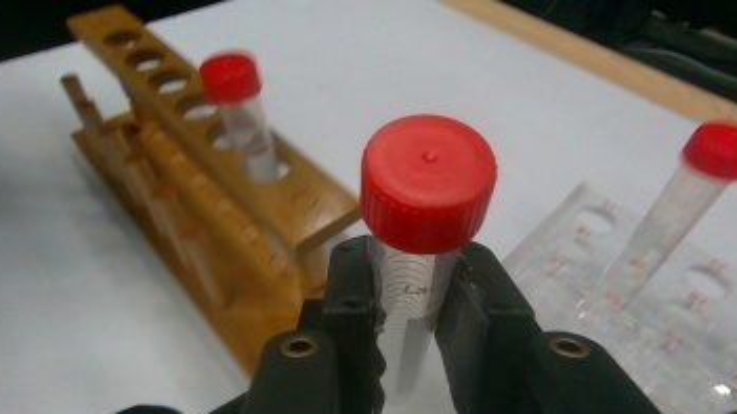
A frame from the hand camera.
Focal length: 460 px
Side to side, the width of the red cap at (429, 162) is about 0.016 meters.
